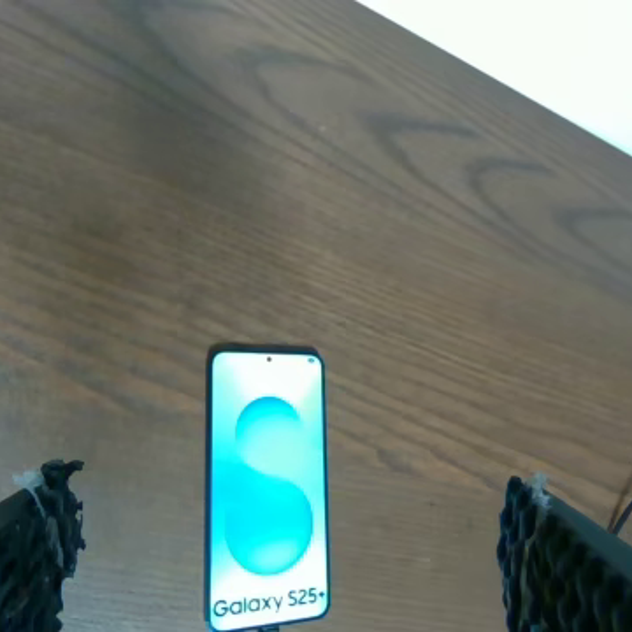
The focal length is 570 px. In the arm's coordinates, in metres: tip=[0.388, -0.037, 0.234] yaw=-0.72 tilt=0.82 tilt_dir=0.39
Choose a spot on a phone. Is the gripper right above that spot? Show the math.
Phone: pixel (267, 476)
Going straight down, the gripper lands at: (98, 481)
Offset right in the picture ≈ 0.094 m
Offset up in the picture ≈ 0.004 m
Picture right, in the arm's axes = (cos(yaw), sin(yaw)) = (cos(-0.72), sin(-0.72)) = (0.752, -0.659)
Picture up, in the arm's axes = (-sin(yaw), cos(yaw)) = (0.659, 0.752)
Move = offset right × picture right + offset up × picture up = 0.094 × (0.752, -0.659) + 0.004 × (0.659, 0.752) = (0.073, -0.059) m
Goal = tip + move = (0.388, -0.037) + (0.073, -0.059) = (0.461, -0.096) m
Length of the move = √(0.073² + (-0.059)²) = 0.094 m
Lined up (within 0.02 m)? 0.094 ≥ 0.02, so no
